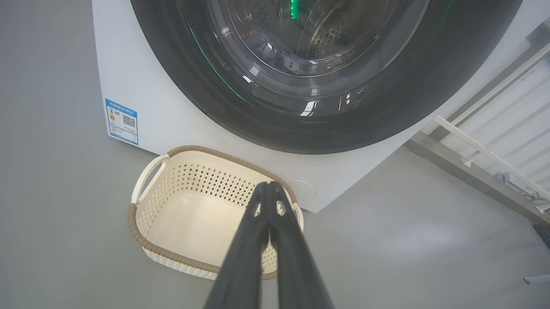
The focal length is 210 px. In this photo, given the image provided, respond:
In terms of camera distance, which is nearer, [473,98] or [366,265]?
[366,265]

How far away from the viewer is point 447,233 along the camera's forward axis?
0.852m

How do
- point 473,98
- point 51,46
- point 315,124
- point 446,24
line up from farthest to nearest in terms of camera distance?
point 473,98 > point 51,46 > point 315,124 > point 446,24

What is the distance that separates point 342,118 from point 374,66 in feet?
0.285

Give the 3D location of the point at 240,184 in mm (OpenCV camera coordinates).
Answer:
(-82, 81, 482)

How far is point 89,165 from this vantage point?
1.323 feet

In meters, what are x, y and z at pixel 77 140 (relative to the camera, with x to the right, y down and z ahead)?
(-0.417, -0.019, 0.420)

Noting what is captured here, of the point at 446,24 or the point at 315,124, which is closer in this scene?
the point at 446,24

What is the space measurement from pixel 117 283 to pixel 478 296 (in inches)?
41.50

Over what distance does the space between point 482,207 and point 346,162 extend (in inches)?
49.22

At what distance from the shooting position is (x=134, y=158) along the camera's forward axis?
460mm

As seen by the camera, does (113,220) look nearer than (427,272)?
Yes

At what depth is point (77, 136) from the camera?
426 mm

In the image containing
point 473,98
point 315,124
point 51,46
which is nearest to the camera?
point 315,124

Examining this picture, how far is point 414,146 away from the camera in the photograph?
114.9 cm

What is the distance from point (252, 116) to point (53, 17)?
0.787 meters

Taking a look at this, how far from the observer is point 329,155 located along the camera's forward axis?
0.438 m

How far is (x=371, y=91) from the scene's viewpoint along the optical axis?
312 millimetres

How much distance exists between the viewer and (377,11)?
0.906ft

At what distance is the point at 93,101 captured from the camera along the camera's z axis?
0.495 m

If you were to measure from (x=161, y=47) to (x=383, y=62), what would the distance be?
0.316 meters

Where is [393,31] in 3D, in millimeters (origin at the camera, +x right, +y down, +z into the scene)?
(157, -158, 276)

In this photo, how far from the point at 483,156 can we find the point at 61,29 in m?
1.967
